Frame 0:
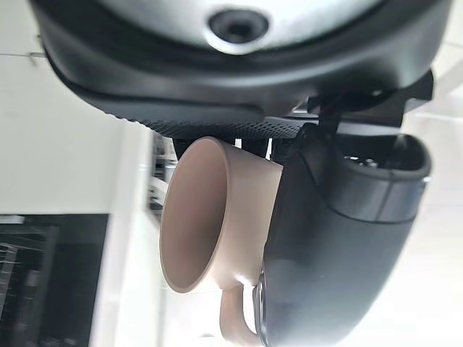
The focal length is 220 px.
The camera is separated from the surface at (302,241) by 69 mm.
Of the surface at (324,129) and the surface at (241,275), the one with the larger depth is the surface at (241,275).
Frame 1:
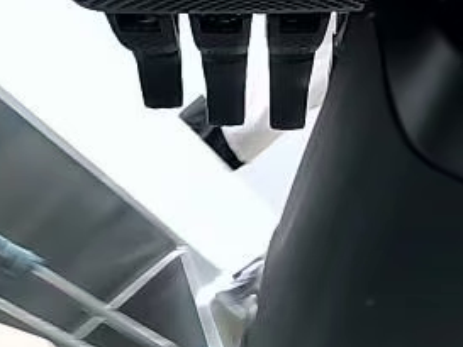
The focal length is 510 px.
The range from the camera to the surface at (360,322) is 82 mm.
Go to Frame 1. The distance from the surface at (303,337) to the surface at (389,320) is 17 mm.
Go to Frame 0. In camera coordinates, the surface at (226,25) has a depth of 43 mm.
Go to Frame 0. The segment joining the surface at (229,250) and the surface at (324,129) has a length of 60 mm.
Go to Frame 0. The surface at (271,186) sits 102 mm from the camera.
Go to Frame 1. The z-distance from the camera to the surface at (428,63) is 61 mm.
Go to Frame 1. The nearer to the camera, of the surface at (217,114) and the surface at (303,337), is the surface at (303,337).
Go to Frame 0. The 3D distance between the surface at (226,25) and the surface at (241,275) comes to 90 mm.
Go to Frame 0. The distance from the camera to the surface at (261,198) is 99 mm.
